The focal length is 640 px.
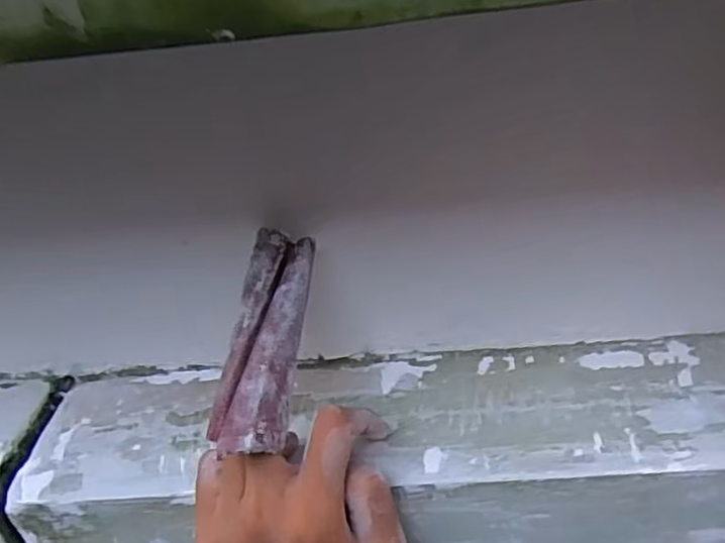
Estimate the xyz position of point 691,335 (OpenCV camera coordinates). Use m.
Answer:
(0.177, 0.035, 0.345)

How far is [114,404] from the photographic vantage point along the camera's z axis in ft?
1.167

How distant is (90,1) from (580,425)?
263 millimetres

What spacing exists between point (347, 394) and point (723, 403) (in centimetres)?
18.3

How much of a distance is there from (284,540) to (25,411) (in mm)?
189

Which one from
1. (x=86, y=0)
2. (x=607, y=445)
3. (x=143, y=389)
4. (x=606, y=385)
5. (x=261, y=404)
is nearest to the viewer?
(x=86, y=0)

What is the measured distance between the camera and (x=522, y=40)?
0.336 meters

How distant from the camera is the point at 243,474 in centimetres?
27.1

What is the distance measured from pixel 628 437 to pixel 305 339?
172 mm

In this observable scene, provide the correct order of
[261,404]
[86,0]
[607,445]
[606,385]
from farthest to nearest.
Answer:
[606,385], [607,445], [261,404], [86,0]

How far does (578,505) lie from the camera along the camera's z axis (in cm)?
29.1

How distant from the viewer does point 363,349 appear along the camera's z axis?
360 millimetres

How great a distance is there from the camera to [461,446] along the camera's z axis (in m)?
0.301

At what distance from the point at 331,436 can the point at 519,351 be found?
13.1cm

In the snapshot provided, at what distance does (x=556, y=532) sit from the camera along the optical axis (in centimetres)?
30.1

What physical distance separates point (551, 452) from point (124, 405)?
8.92 inches

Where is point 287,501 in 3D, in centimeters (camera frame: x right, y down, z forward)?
(-3.1, 9.5, 26.6)

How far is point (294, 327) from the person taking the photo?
0.285 meters

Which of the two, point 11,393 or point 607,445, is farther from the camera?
point 11,393

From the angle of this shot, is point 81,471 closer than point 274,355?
No

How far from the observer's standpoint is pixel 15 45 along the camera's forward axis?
0.573ft

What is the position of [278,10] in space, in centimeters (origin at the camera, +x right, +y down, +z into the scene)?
(-2.2, -6.8, 16.6)

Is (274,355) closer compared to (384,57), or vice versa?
(274,355)
